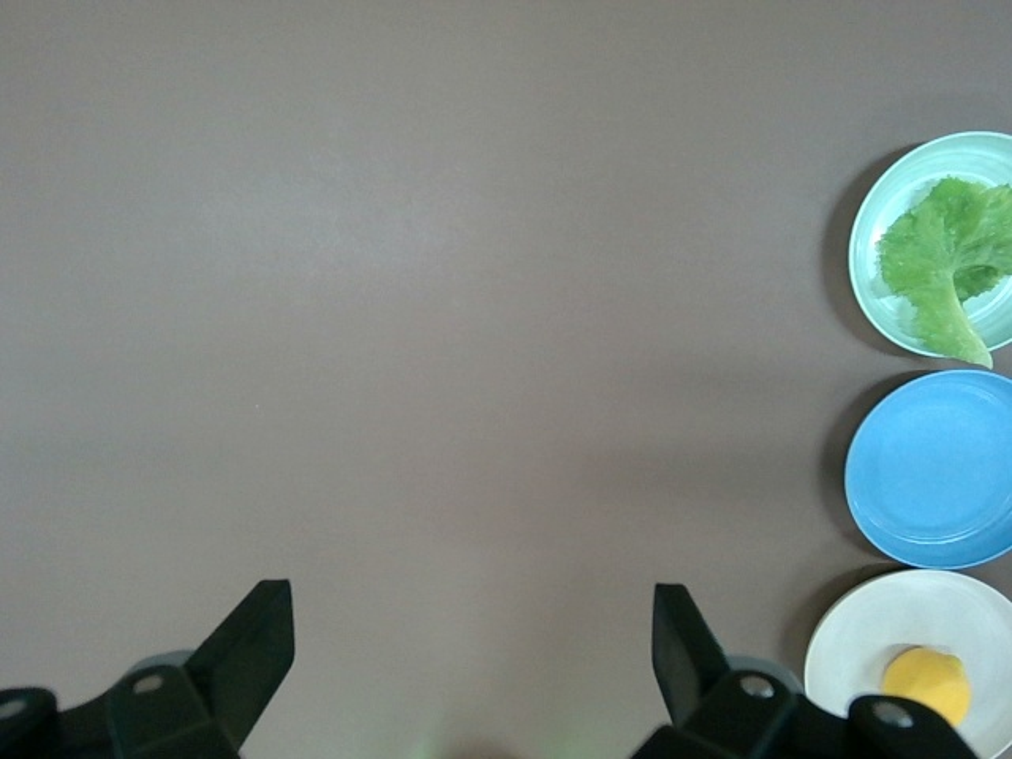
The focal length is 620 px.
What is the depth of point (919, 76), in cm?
54.8
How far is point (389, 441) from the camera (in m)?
0.63
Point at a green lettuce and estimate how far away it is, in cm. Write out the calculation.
Position in the image: (946, 252)
Edge pixels: (926, 346), (960, 180)
Size in pixels = √((960 − 926)² + (346 − 180)²) = 169 px
Physical size ≈ 15.1 cm
Depth = focal length × physical size / size in pixels = 620 × 15.1 / 169 = 55.4 cm
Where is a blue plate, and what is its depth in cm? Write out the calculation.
Position in the image: (928, 457)
Edge pixels: (928, 375), (928, 566)
Size in pixels = 566 − 375 = 191 px
Physical size ≈ 19.3 cm
Depth = focal length × physical size / size in pixels = 620 × 19.3 / 191 = 62.6 cm
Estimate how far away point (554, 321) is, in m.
0.60
